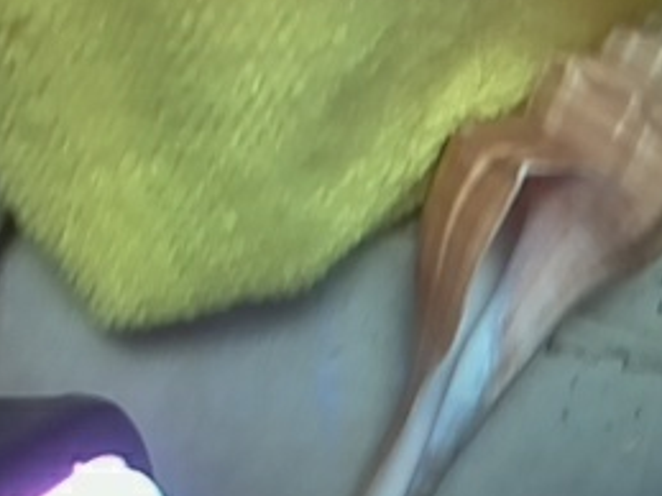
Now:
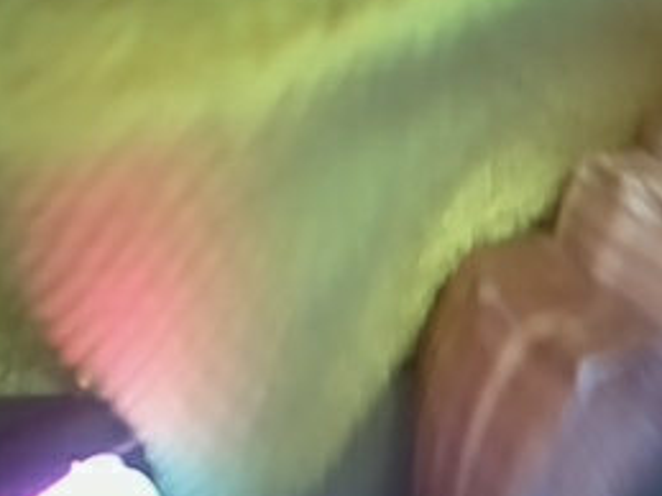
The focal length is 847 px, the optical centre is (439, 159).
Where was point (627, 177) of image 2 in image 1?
[569, 65]
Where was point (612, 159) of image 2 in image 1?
[556, 58]
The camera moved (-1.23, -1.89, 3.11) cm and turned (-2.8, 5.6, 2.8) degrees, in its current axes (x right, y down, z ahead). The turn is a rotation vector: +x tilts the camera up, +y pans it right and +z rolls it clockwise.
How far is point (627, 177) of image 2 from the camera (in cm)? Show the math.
Same point in image 1: (569, 65)
Lens distortion: small
Corrected for the turn = (569, 65) rotated by (2.8, -5.6, -2.8) degrees = (480, 20)
Parallax in y = 20 - 177 = -157 px
Pixels from centre = 20 - 159 = -139 px
Depth = (focal length · move down - pixels from centre · move ahead) / parallax = (847 · (-1.89) - (-139) · 3.11) / (-157) = (-1600.83 - (-432.29)) / (-157) = -1168.54 / (-157) = 7.4 cm
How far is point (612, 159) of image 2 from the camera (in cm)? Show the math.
Same point in image 1: (556, 58)
Lens distortion: small
Corrected for the turn = (556, 58) rotated by (2.8, -5.6, -2.8) degrees = (467, 13)
Parallax in y = 13 - 159 = -146 px
Pixels from centre = 13 - 159 = -146 px
Depth = (focal length · move down - pixels from centre · move ahead) / parallax = (847 · (-1.89) - (-146) · 3.11) / (-146) = (-1600.83 - (-454.06)) / (-146) = -1146.77 / (-146) = 7.9 cm
